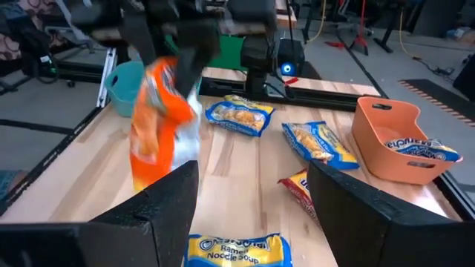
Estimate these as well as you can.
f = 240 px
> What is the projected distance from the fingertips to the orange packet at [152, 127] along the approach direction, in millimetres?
Roughly 73 millimetres
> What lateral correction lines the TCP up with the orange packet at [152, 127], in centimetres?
Left by 7.1 centimetres
